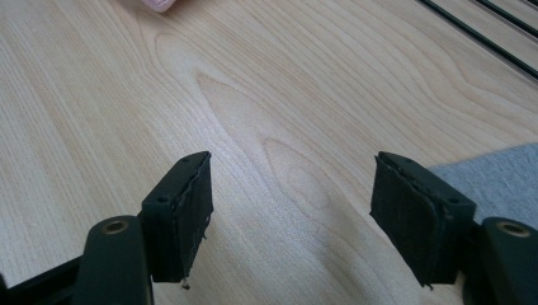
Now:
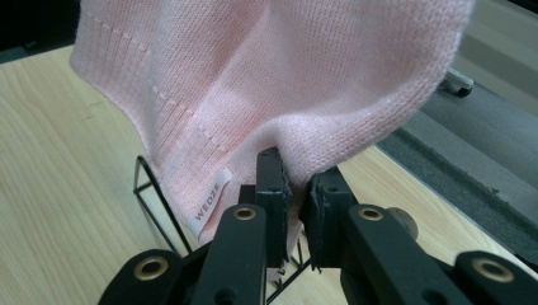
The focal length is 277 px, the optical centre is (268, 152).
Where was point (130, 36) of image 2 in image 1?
out of view
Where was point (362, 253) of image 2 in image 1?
on the gripper
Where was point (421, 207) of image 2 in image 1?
out of view
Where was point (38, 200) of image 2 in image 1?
out of view
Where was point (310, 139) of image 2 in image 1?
out of view
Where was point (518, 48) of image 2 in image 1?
out of view
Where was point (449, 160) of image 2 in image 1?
out of view
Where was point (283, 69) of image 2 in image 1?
out of view
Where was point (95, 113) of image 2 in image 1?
out of view
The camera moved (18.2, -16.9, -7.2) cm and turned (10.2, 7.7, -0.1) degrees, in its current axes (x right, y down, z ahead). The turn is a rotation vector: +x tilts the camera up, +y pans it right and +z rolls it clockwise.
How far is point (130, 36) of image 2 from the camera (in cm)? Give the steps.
Same point in image 1: out of view, so can't triangulate
Depth ~ 14.9 cm
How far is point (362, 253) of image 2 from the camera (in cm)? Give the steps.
Same point in image 1: it moves with the camera, so can't triangulate
Depth ~ 6.0 cm
